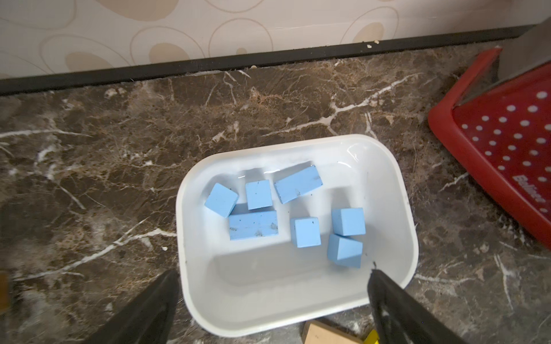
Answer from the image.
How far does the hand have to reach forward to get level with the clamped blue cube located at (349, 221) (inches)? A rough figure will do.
~5 inches
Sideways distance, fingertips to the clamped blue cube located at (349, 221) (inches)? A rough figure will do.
4 inches right
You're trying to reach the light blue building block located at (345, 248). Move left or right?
Right
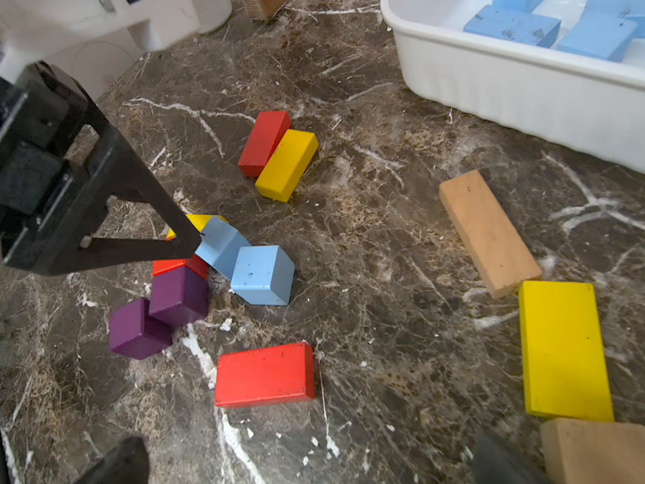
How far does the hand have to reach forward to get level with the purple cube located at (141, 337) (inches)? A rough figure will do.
~5 inches
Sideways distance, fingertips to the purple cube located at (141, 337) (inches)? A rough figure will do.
5 inches left
